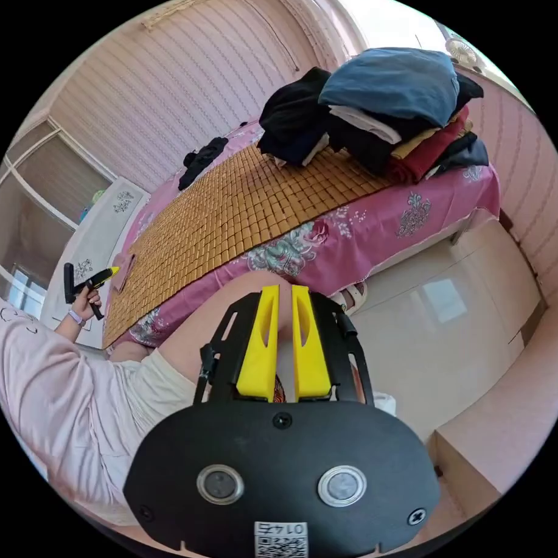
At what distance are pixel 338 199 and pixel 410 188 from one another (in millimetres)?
176

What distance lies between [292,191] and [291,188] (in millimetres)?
17

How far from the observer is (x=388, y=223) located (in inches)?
12.86

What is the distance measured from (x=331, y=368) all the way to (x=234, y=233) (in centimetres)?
43.5

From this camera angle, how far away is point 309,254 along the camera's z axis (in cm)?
36.8

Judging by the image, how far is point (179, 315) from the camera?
18.49 inches

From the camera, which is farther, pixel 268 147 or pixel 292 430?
pixel 268 147

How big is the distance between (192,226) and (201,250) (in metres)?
0.18

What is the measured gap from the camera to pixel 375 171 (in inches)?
11.43

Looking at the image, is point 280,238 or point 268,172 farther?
point 268,172

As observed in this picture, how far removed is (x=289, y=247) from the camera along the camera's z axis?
14.39 inches

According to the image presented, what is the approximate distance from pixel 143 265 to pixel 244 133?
1118 millimetres

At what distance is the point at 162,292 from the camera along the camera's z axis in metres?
0.49

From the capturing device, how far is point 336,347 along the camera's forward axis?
0.232ft

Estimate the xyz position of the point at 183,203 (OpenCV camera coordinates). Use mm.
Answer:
(-498, -397, 766)

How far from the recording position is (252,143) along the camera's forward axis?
2.527 feet

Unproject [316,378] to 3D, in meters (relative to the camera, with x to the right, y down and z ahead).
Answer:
(0.015, 0.039, 0.059)

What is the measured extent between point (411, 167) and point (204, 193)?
2.525ft

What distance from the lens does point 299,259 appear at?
0.38 m

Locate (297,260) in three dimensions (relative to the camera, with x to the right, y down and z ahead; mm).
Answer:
(41, -41, 377)

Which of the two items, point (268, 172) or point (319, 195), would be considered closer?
point (319, 195)

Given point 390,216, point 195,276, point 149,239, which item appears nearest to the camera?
point 390,216

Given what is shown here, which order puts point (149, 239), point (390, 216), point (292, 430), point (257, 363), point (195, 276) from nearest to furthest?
point (292, 430), point (257, 363), point (390, 216), point (195, 276), point (149, 239)
